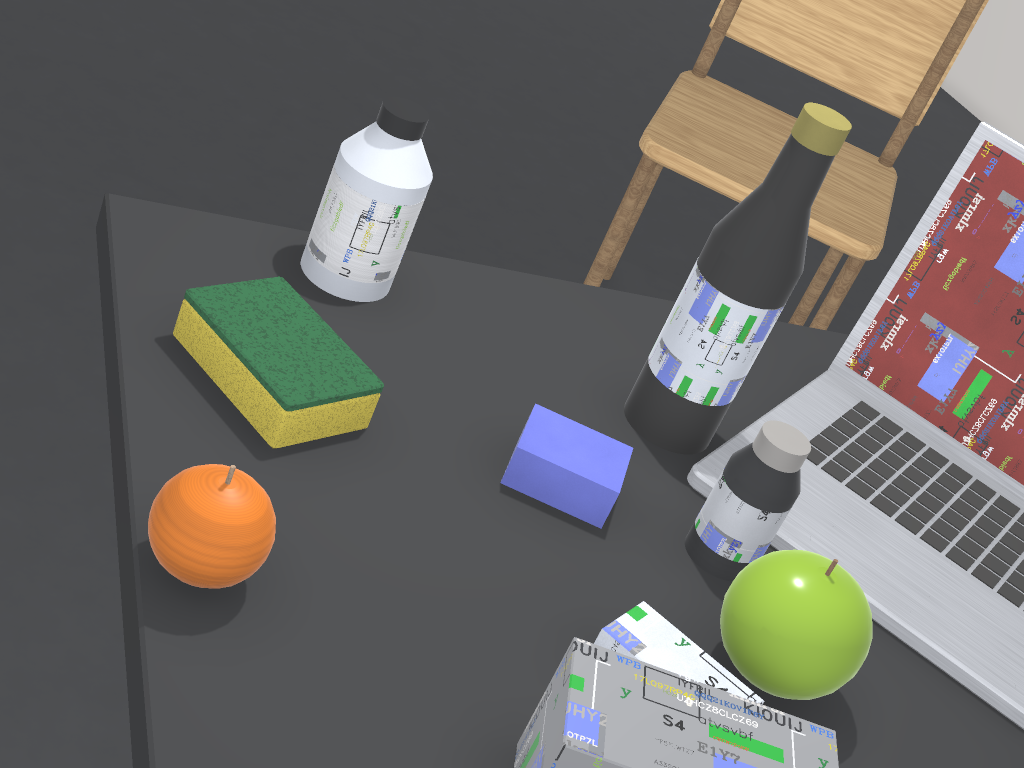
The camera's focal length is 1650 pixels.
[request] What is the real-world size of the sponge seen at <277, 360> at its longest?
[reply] 4.6 inches.
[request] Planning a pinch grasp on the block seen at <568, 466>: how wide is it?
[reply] 2.6 inches.
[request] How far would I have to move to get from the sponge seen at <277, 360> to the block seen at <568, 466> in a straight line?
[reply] 6.9 inches.
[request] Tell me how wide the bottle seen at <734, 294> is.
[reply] 2.3 inches.
